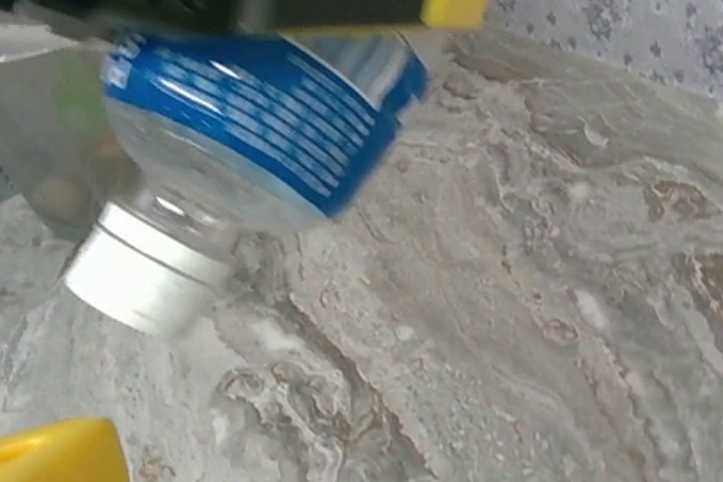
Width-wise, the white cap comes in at 0.8 inches.
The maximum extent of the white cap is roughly 1.2 inches.
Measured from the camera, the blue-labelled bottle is 5.6 inches away.
